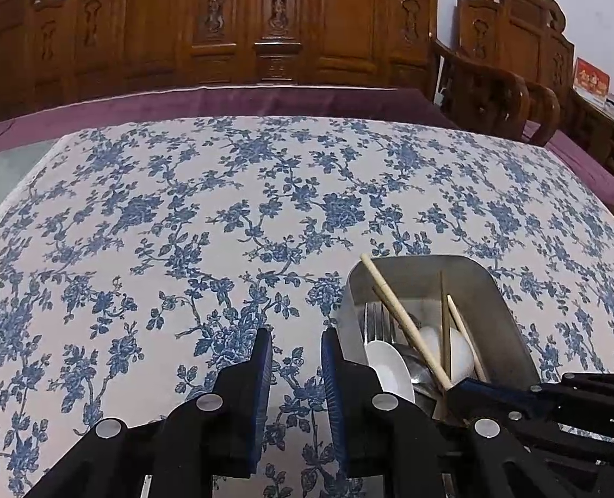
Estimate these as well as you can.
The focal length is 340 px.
How far does the camera sit from the tablecloth at [146, 223]?
(A) 32.8cm
(B) 66.6cm
(A)
Camera distance of the spot at pixel [404, 190]?
(A) 61.9cm
(B) 41.0cm
(B)
Work out how far the spot at pixel [550, 341] is from the tablecloth at [146, 223].
(A) 43.3cm
(B) 257.8cm
(C) 142.3cm
(D) 78.5cm
(A)
What's the range from the camera to the spot at pixel [404, 203]?
(A) 39.0cm
(B) 58.2cm
(C) 129.8cm
(D) 87.0cm
(A)
Could you estimate how far the spot at pixel [130, 386] is from the camera?
(A) 10.2cm
(B) 20.2cm
(B)
From the camera, how far is the spot at pixel [403, 346]?
(A) 32.3cm
(B) 23.0cm
(B)
Estimate the real-world distance between the spot at pixel [314, 277] and the spot at pixel [130, 386].
(A) 17.8cm
(B) 10.3cm
(A)
At what distance from the camera does the spot at pixel [314, 277] appear?
(A) 29.4cm
(B) 16.9cm
(A)
